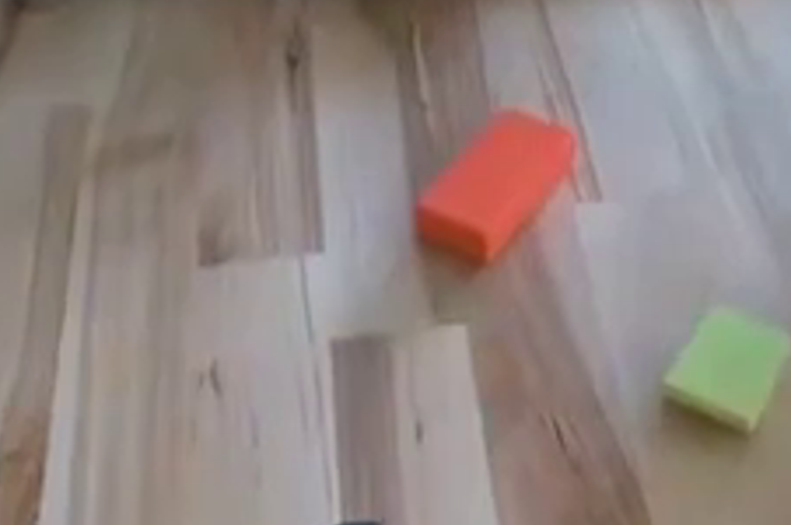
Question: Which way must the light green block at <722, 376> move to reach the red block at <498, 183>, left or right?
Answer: Left.

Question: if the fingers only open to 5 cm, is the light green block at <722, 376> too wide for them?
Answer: No.

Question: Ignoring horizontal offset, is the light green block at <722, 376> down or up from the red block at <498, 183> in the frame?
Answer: Down.

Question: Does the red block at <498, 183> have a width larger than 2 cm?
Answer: Yes.

